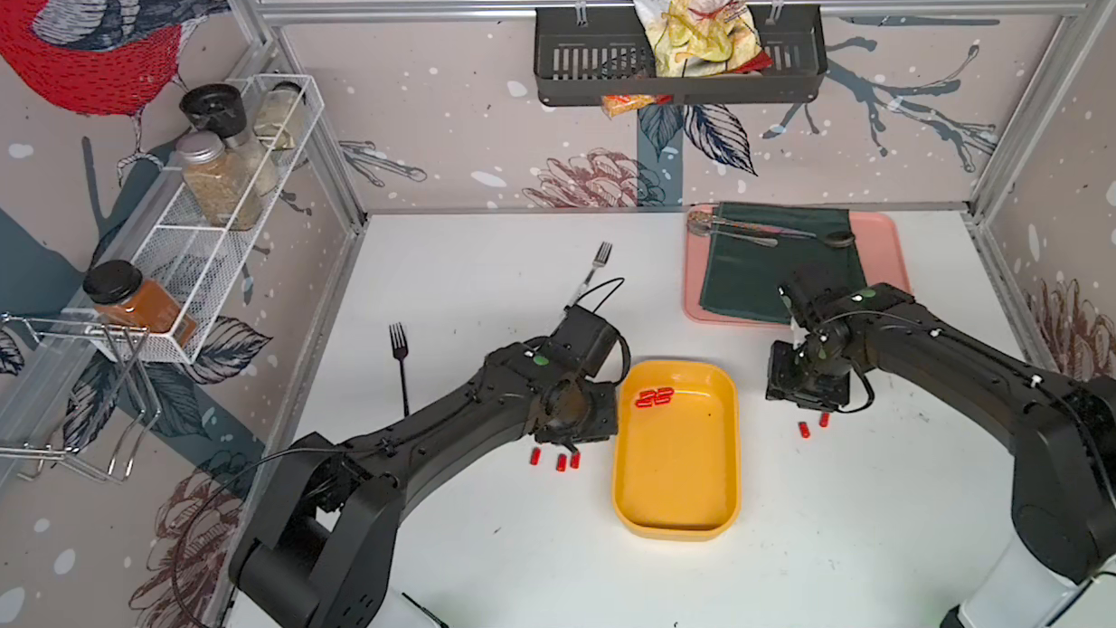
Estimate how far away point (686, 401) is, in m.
0.98
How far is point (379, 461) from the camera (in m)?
0.49
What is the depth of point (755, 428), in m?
0.95
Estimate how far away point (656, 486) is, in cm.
88.8
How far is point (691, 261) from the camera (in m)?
1.15
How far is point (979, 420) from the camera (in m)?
0.55
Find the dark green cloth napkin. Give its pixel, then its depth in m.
(761, 282), 1.119 m
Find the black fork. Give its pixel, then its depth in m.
(397, 332), 1.051 m
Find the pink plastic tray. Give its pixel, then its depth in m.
(880, 239), 1.179 m
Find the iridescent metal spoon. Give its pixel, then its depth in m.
(705, 225), 1.202 m
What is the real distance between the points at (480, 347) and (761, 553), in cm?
51.5
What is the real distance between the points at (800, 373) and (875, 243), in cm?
47.9
